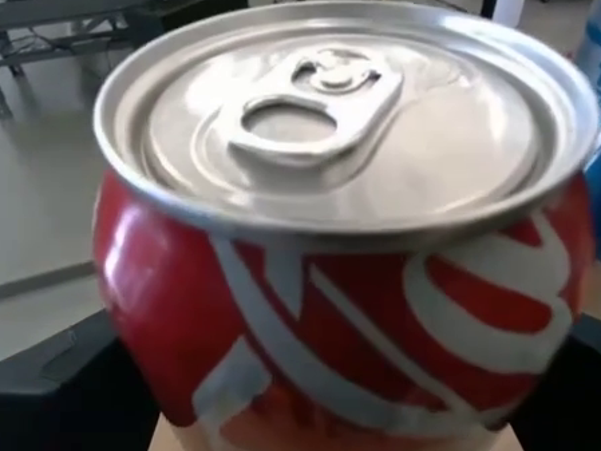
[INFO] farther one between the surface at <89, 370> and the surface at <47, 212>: surface at <47, 212>
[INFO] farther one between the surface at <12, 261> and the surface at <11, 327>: surface at <12, 261>
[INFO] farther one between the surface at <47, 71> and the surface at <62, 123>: surface at <47, 71>
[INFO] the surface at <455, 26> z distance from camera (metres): 0.08
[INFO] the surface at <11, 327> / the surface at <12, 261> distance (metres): 0.33
